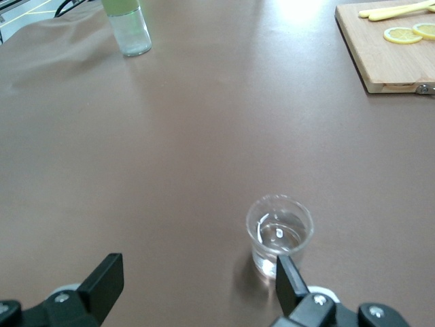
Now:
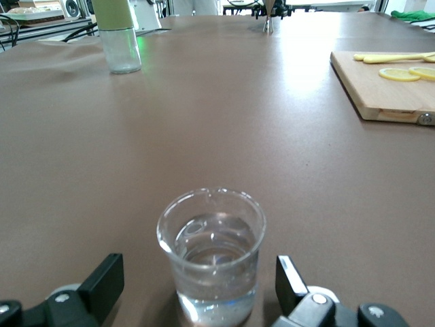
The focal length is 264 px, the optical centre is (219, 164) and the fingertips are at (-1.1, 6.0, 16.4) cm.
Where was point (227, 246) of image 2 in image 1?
[287, 230]
